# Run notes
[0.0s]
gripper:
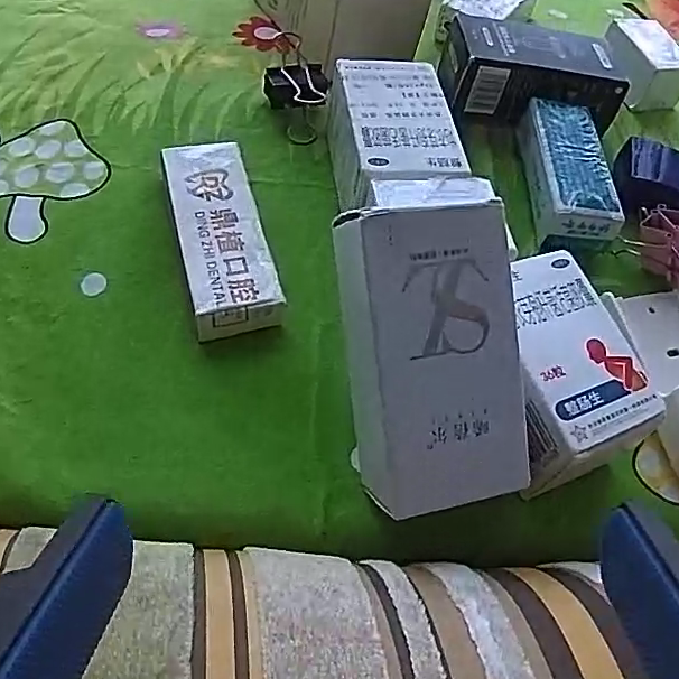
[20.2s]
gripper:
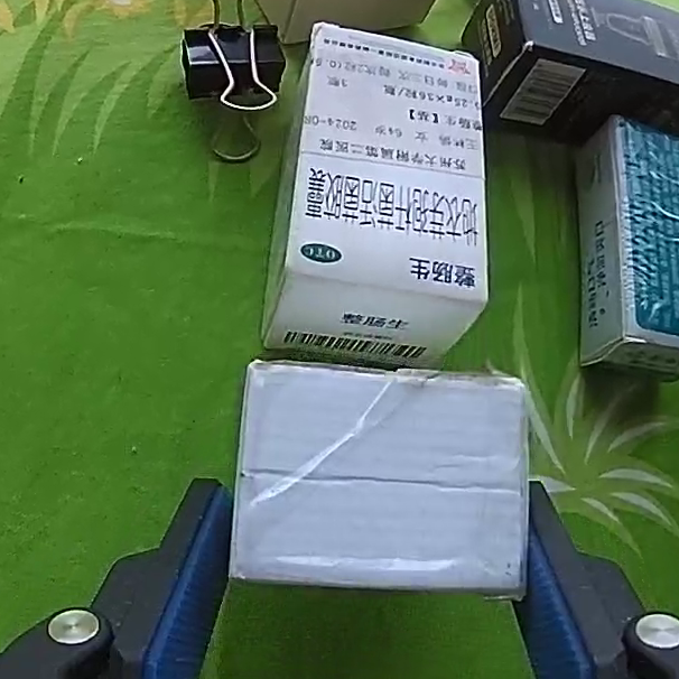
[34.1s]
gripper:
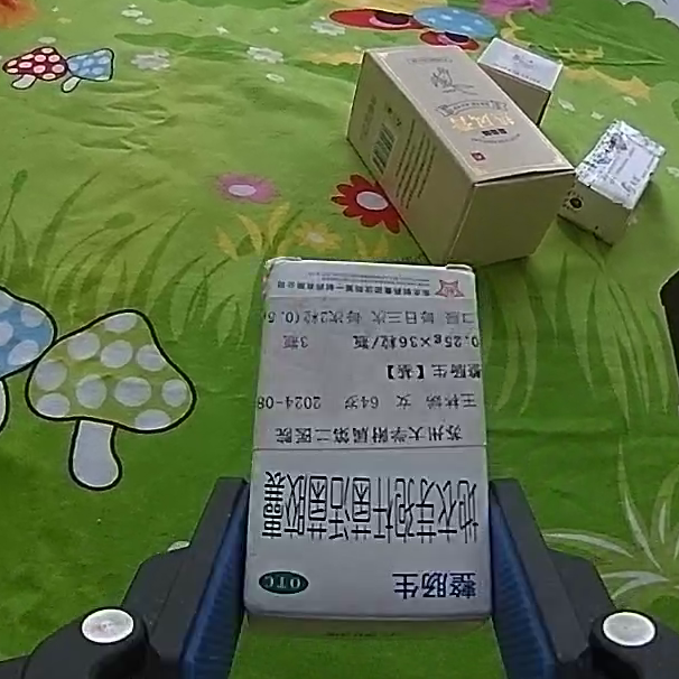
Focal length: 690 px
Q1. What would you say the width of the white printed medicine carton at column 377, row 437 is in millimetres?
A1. about 39 mm

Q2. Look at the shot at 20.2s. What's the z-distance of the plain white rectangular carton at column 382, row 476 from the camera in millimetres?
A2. about 100 mm

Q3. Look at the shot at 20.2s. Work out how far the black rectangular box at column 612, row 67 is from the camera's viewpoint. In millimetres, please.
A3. about 174 mm

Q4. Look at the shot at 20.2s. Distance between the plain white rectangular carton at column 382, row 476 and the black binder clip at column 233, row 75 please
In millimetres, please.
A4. about 111 mm

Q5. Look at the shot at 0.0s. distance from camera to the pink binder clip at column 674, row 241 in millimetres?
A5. about 264 mm

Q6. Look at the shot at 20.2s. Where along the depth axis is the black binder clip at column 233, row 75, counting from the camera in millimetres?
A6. about 164 mm

